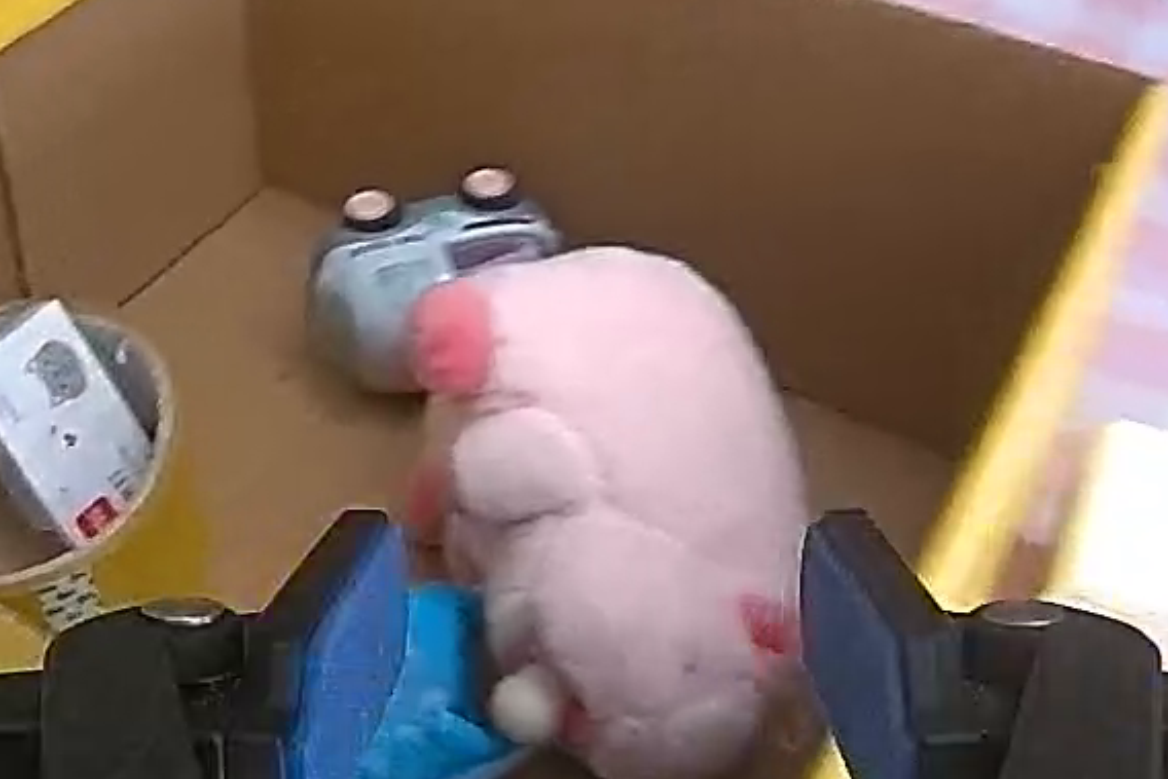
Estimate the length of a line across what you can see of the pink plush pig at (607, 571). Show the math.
Physical size: about 10.2 cm
Edges: (605, 777), (611, 249)
Apparent size = sqrt((611 - 605)^2 + (777 - 249)^2) = 528 px
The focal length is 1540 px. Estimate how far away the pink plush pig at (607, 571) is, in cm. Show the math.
Depth = focal length * physical size / apparent size = 1540 * 10.2 / 528 = 29.7 cm
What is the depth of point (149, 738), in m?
0.08
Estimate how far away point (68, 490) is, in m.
0.31
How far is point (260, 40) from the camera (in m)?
0.41
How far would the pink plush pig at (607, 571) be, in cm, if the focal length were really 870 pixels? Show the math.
Depth = focal length * physical size / apparent size = 870 * 10.2 / 528 = 16.8 cm
